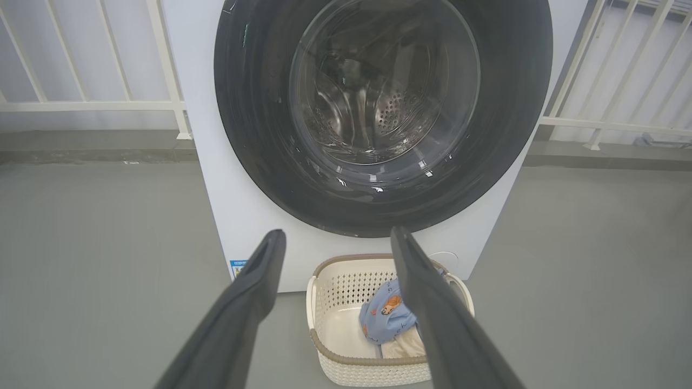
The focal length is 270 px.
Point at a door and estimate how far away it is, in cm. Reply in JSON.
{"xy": [248, 108], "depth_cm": 35.4}
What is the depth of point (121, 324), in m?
0.539
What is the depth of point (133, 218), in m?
0.813
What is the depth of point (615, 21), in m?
1.056
